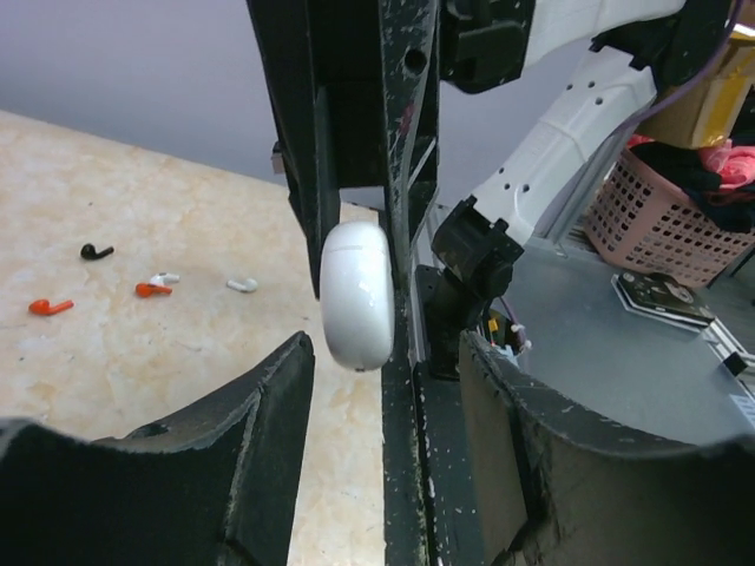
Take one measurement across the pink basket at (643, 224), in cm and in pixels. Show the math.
Real size ≈ 15.6 cm
Edge pixels: (640, 272), (687, 198)
Apparent size = √((687 − 640)² + (272 − 198)²) = 88 px
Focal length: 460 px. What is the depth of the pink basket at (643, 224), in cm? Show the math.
Depth = focal length × real size / apparent size = 460 × 15.6 / 88 = 81.5 cm
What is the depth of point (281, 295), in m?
0.52
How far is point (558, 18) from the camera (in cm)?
31.0
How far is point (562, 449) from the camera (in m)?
0.07
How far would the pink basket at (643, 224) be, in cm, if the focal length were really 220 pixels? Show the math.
Depth = focal length × real size / apparent size = 220 × 15.6 / 88 = 39.0 cm
